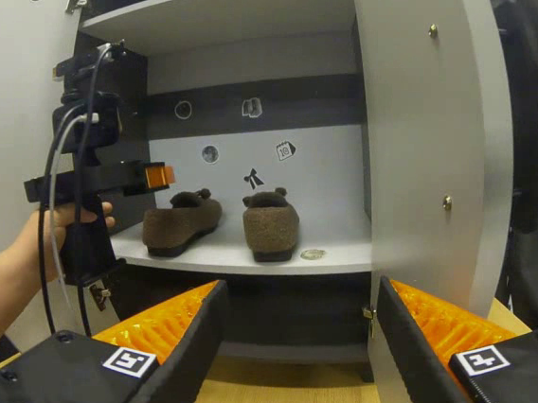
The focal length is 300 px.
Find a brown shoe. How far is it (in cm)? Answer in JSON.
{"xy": [270, 216], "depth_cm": 41.5}
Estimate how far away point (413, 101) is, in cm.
19.0
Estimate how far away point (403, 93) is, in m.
0.208
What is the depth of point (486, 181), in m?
0.109
